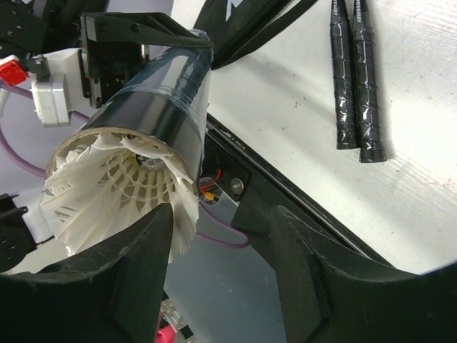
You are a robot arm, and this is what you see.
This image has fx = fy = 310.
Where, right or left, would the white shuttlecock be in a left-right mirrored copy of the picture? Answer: right
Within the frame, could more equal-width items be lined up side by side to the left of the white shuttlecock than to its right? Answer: no
